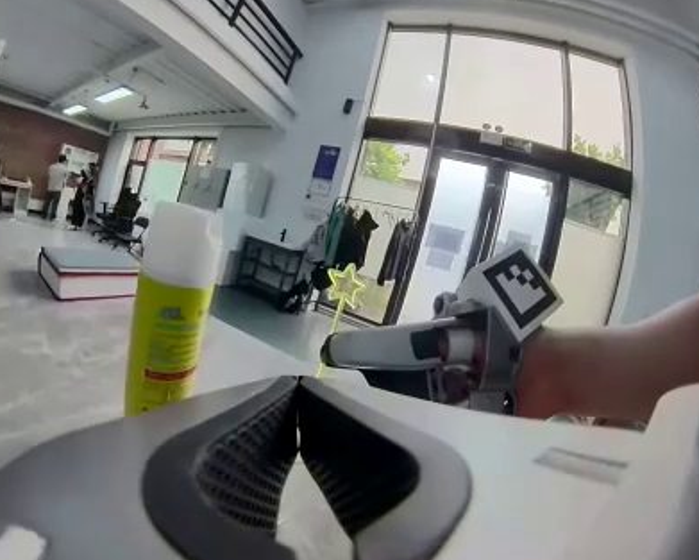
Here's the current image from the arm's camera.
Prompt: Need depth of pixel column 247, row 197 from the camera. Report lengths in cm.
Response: Looks like 321.5 centimeters.

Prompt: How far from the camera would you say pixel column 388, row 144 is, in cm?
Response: 335.4 centimeters or so.

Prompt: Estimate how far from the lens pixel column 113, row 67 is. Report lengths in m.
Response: Close to 1.896 meters.

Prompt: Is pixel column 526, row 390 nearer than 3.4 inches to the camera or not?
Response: no

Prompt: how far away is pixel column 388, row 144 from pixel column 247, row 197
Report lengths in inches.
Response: 79.5 inches

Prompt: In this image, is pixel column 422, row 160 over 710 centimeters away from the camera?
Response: no

